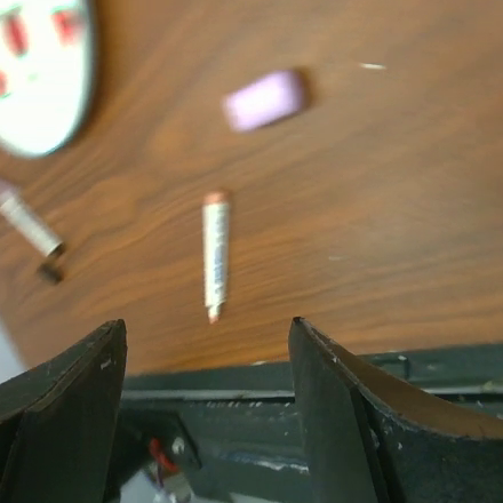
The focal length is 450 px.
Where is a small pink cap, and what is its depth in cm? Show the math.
Position in the image: (273, 98)
Edges: (257, 81), (273, 121)
Size in pixels = sqrt((273 - 257)^2 + (121 - 81)^2) = 43 px
Real size: about 2.3 cm
Depth = focal length * real size / size in pixels = 450 * 2.3 / 43 = 24.1 cm
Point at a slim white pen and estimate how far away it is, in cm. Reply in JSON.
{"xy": [215, 201], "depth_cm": 31.3}
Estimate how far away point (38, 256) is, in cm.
52.8
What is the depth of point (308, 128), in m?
0.26
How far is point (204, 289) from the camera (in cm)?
37.1
